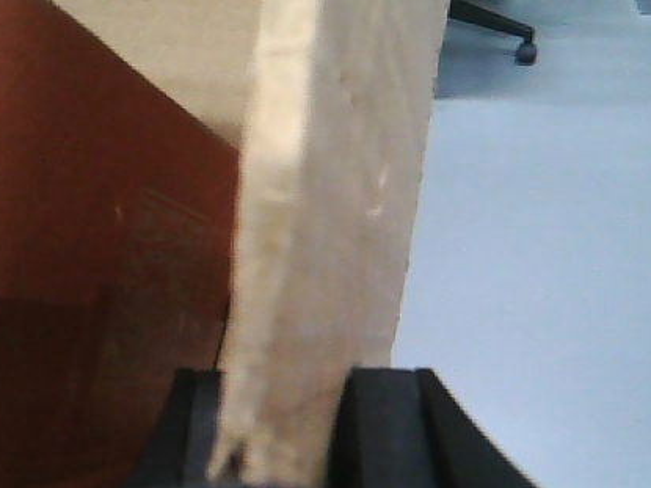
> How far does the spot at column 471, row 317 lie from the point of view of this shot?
46 inches
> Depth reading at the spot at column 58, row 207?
7 inches
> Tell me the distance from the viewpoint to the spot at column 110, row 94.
8 inches
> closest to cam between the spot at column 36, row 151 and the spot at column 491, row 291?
the spot at column 36, row 151
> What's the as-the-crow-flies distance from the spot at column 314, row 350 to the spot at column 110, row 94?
5 inches
